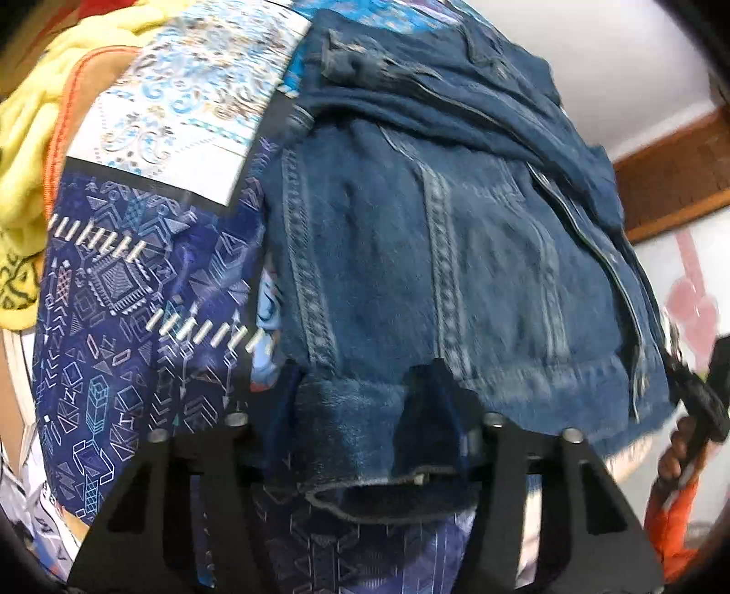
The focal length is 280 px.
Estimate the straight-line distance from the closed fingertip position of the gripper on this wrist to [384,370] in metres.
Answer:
0.01

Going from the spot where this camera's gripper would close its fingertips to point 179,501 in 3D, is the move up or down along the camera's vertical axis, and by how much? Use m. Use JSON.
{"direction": "down", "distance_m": 0.020}

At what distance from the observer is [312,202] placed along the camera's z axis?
0.15m

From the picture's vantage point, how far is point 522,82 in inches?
10.20

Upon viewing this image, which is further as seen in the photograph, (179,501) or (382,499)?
(382,499)

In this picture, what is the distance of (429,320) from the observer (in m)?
0.13

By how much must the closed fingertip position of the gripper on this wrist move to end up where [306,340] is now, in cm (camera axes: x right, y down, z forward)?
(-2.8, -1.3, 0.0)

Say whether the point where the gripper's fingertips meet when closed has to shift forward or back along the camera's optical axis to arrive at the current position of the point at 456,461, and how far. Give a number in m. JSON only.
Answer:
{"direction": "back", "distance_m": 0.062}

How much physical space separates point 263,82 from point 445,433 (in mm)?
243

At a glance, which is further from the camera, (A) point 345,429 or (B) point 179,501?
(A) point 345,429

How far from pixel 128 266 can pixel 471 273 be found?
0.17 meters

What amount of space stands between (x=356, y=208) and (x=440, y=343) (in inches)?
3.19

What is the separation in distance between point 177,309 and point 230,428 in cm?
8.1

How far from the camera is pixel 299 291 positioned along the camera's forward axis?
0.14 meters

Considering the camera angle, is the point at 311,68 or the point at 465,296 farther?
the point at 311,68

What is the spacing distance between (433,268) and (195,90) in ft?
0.60

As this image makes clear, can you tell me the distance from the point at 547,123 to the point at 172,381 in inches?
18.10

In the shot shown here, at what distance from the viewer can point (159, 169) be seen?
10.7cm

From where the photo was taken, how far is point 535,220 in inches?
6.00

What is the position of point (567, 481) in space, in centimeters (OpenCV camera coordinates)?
(5.2, 4.8, 4.6)

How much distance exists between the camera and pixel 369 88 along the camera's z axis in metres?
0.17

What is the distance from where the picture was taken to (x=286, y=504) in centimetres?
10.7

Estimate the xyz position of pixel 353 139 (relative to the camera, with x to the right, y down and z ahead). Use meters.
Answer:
(-0.007, -0.100, 0.161)

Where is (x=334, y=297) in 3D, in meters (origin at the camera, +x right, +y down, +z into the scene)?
(-0.015, 0.002, 0.136)

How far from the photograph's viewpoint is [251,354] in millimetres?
132

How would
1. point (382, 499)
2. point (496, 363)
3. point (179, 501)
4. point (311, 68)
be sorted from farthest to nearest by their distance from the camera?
1. point (311, 68)
2. point (496, 363)
3. point (382, 499)
4. point (179, 501)

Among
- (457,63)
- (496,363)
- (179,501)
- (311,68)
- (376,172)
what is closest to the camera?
(179,501)
